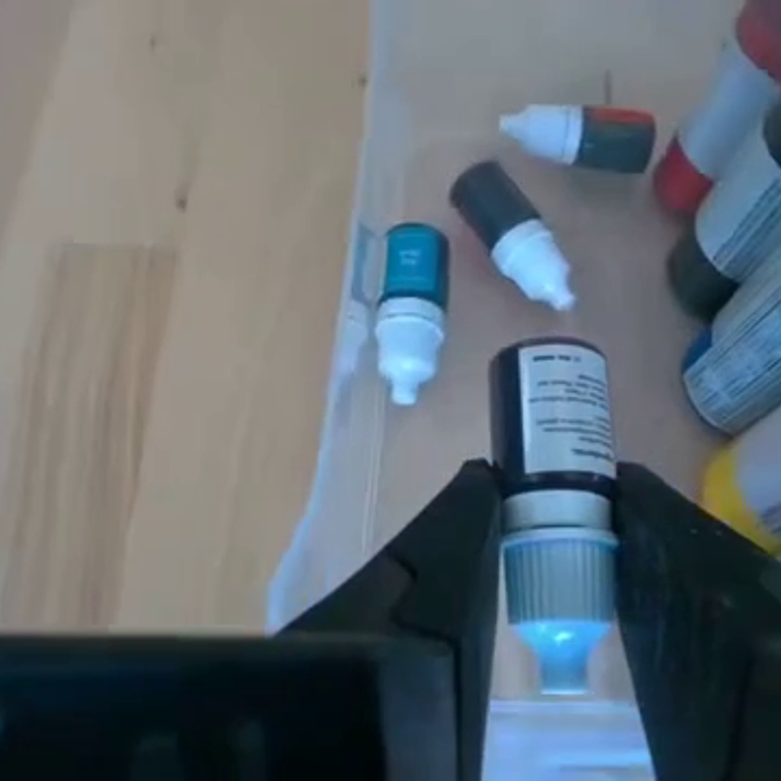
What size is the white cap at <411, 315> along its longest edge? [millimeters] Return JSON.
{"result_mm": 27}
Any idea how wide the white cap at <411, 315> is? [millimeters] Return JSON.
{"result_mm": 15}
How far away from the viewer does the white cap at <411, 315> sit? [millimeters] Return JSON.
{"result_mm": 179}
